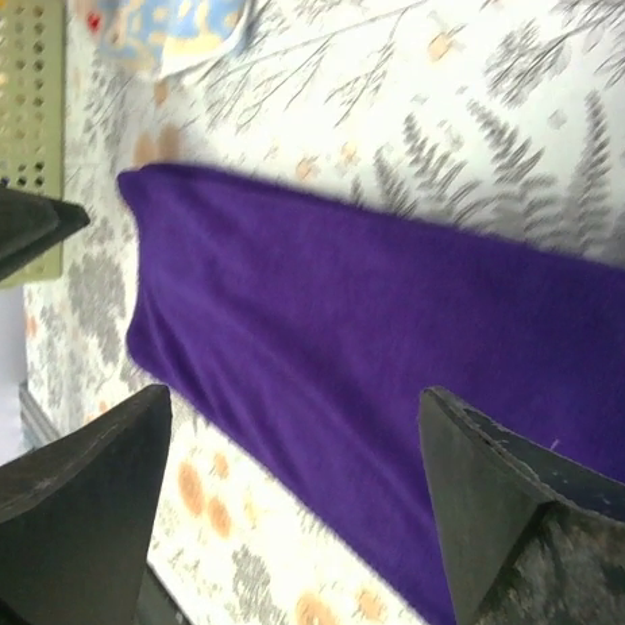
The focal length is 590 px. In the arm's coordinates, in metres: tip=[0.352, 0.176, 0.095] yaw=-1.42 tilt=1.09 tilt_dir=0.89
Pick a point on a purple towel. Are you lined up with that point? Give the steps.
Purple towel: at (321, 305)
Spot straight below the gripper: (492, 350)
Error right in the picture: about -0.091 m
Error up in the picture: about 0.006 m
Picture right, in the arm's axes = (cos(yaw), sin(yaw)) = (cos(-1.42), sin(-1.42)) = (0.150, -0.989)
Picture up, in the arm's axes = (-sin(yaw), cos(yaw)) = (0.989, 0.150)
Move = error right * picture right + error up * picture up = -0.091 * (0.150, -0.989) + 0.006 * (0.989, 0.150) = (-0.008, 0.091) m
Goal = tip + move = (0.352, 0.176) + (-0.008, 0.091) = (0.344, 0.267) m
Length of the move = sqrt((-0.008)^2 + 0.091^2) = 0.091 m
Lined up (within 0.02 m)? 0.091 >= 0.02, so no
